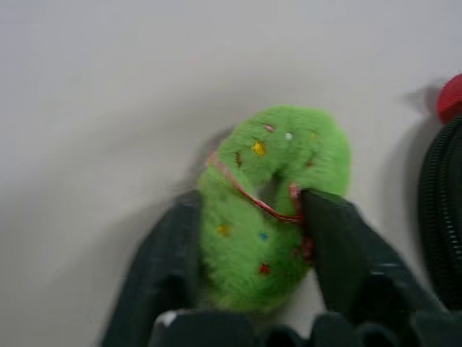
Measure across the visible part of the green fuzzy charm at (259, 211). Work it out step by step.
Physical size ≈ 8.2 cm
Edge pixels: (214, 305), (310, 107)
Apparent size = sqrt((310 - 214)^2 + (305 - 107)^2) = 220 px
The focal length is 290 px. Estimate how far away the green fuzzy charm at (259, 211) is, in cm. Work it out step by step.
Depth = focal length * physical size / apparent size = 290 * 8.2 / 220 = 10.8 cm
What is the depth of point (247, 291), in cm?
8.7
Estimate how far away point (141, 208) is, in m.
0.105
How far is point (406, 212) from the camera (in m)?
0.116
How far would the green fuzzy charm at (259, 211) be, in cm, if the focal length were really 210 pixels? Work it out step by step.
Depth = focal length * physical size / apparent size = 210 * 8.2 / 220 = 7.8 cm
